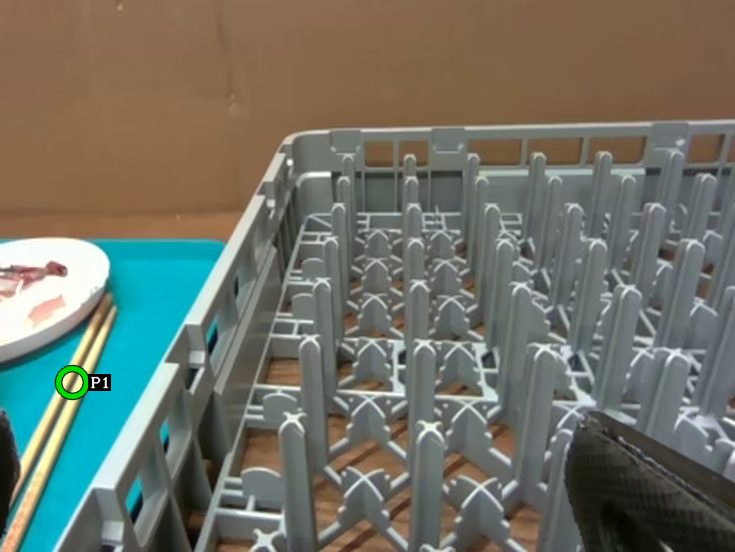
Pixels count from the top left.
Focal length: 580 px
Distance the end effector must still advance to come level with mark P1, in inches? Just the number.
9.5
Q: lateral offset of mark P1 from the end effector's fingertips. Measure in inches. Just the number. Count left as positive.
5.9
